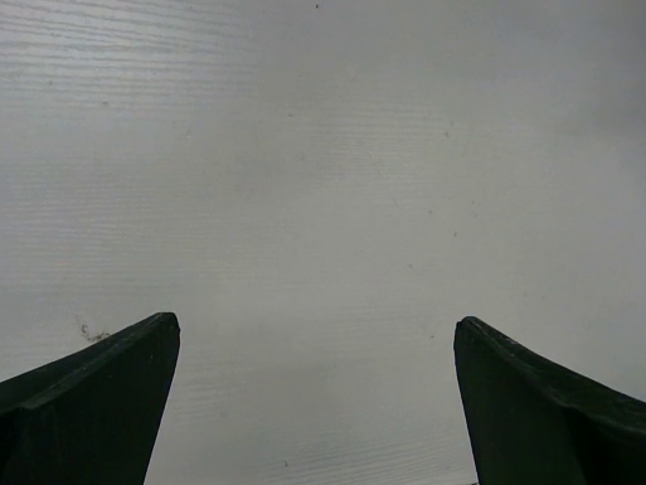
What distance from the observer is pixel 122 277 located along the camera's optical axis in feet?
0.915

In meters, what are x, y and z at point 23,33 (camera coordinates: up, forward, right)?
(0.106, 0.255, -0.152)

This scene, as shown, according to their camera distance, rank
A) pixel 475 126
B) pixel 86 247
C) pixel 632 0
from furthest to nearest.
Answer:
pixel 632 0
pixel 475 126
pixel 86 247

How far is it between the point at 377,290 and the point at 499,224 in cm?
10.2

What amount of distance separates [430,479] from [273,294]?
0.612ft

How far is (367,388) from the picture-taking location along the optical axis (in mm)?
330

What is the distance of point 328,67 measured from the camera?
30.2cm

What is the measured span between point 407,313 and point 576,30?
234 millimetres

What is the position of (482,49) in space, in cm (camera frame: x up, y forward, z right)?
(12.8, 33.1, 10.7)

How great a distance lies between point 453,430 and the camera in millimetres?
354

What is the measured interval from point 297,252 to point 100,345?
0.198 m

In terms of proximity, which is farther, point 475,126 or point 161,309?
point 475,126

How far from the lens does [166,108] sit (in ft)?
0.911

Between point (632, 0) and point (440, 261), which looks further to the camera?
point (632, 0)

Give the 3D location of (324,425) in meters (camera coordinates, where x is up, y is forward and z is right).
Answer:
(-0.122, 0.324, 0.001)

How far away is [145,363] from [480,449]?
0.087m

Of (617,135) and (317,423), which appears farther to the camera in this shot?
(617,135)

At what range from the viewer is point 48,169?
0.864 ft

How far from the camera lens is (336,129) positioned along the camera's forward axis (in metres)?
0.307

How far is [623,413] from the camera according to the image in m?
0.073

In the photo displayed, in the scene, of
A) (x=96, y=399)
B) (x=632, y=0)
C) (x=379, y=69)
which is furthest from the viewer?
(x=632, y=0)

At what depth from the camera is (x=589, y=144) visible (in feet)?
1.194

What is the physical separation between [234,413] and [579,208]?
0.289m
